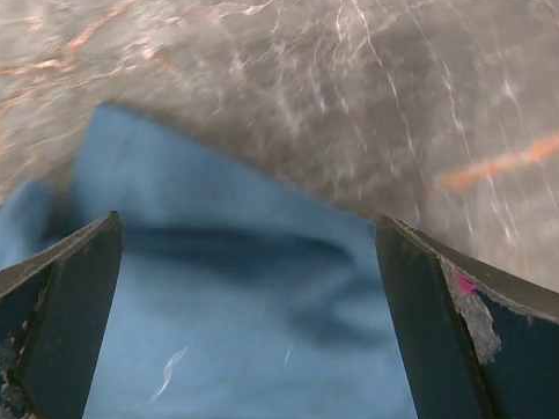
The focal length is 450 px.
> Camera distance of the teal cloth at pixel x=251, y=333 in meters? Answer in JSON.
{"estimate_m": 0.178}
